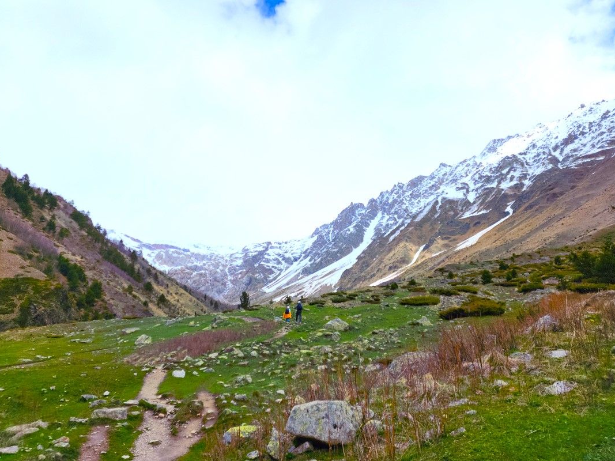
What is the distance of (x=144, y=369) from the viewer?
18976mm

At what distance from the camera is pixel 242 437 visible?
29.8 feet

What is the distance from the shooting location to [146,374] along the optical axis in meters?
18.5

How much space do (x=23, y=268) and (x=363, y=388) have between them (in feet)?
197

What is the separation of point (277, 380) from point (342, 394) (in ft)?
21.8

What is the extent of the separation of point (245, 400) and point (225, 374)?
4.42m

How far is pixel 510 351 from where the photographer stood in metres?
11.1

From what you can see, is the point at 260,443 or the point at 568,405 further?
the point at 260,443

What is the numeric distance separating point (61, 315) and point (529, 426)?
189 feet

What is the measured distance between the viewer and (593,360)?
853 centimetres

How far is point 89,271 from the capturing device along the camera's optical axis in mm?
71169

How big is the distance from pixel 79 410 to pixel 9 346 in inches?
710

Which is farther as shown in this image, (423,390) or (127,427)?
(127,427)

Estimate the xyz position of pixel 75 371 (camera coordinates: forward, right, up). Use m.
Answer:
(17.67, -11.55, -7.02)

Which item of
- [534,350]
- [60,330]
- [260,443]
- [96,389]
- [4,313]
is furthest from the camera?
[4,313]

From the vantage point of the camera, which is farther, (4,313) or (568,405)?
(4,313)

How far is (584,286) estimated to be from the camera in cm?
2461

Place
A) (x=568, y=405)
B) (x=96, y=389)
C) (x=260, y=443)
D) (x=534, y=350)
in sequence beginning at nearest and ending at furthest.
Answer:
(x=568, y=405) < (x=260, y=443) < (x=534, y=350) < (x=96, y=389)

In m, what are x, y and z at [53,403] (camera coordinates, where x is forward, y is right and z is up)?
(13.70, -9.81, -6.69)

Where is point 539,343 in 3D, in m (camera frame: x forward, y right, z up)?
(10.94, 7.06, -3.44)

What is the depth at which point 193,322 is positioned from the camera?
32385 millimetres

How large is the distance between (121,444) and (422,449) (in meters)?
9.13

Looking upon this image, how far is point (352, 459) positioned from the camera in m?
6.45
